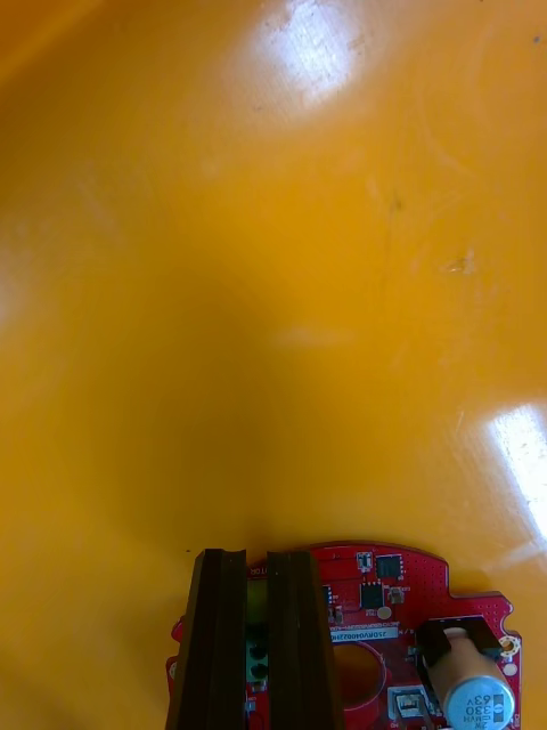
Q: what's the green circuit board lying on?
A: the circuit board is actually red, and it's on a shiny orange-yellow surface
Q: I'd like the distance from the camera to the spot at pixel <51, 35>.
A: approximately 74 mm
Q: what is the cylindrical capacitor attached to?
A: the circuit board
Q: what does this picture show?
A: a red circuit board with a silver capacitor sits at the bottom of a shiny orange-yellow surface, with dark gripper fingers over part of it.
